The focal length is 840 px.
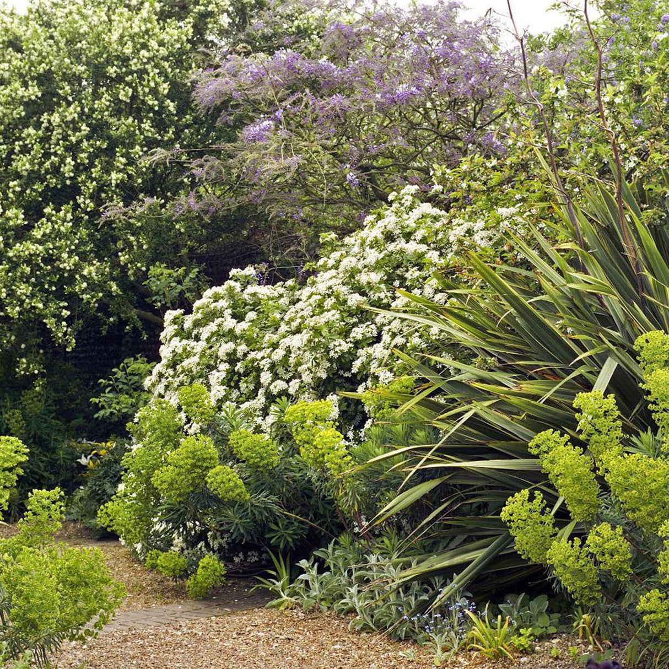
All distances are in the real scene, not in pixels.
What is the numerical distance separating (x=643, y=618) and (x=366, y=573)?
1780 mm

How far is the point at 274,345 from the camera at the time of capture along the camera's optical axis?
639 cm

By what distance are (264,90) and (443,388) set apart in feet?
18.2

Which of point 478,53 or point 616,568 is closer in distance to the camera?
point 616,568

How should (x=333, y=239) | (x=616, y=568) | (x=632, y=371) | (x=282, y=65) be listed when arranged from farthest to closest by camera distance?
1. (x=282, y=65)
2. (x=333, y=239)
3. (x=632, y=371)
4. (x=616, y=568)

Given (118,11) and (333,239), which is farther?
(118,11)

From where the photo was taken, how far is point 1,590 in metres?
3.30

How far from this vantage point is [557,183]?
446 cm

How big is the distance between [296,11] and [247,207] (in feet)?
8.63

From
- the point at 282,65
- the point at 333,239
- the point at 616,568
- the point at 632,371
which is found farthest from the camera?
the point at 282,65

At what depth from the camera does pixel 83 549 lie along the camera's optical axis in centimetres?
362

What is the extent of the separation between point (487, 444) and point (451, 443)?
0.28m

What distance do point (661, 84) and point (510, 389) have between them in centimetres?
279

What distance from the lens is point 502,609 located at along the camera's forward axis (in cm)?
393

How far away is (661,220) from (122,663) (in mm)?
3875

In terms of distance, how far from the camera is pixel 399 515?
475 centimetres

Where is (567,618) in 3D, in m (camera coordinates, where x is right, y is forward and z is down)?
(1.09, 3.93, 1.33)

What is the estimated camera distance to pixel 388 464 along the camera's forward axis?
177 inches

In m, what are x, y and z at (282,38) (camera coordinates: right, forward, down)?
(-0.66, 10.80, -3.80)

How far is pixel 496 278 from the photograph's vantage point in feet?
15.3

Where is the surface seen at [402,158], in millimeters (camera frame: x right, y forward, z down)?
(742, 9250, -1928)

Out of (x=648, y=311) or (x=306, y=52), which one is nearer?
(x=648, y=311)

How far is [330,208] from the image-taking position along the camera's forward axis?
9.19 metres
